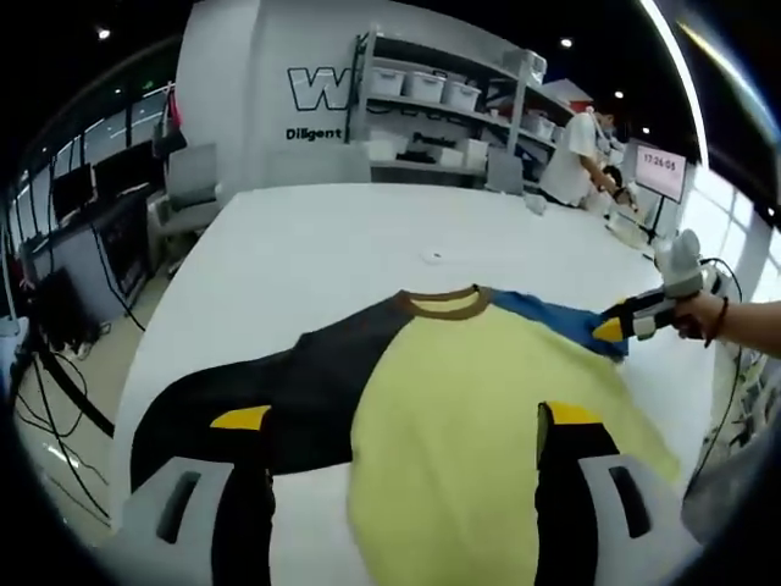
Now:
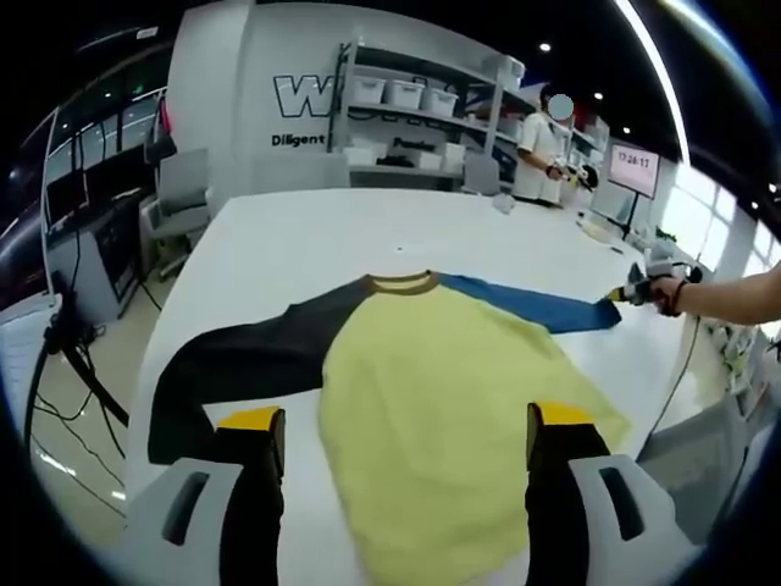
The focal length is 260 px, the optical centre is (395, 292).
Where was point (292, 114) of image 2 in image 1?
[307, 107]
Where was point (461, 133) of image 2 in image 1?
[483, 129]
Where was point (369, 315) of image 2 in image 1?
[409, 347]
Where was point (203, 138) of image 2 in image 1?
[213, 132]
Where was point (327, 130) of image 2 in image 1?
[344, 123]
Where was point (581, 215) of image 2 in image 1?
[607, 217]
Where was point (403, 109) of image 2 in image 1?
[424, 102]
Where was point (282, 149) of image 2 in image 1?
[297, 143]
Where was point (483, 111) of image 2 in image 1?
[506, 107]
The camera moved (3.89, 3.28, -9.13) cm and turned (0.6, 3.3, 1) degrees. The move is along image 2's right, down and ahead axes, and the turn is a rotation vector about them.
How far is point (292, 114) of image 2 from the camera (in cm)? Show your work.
Same point in image 1: (307, 107)
Lens distortion: too large to triangulate
Depth by eye ~ 191.5 cm
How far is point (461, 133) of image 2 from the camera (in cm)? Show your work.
Same point in image 1: (483, 129)
Lens distortion: too large to triangulate
Depth by eye ~ 269.7 cm
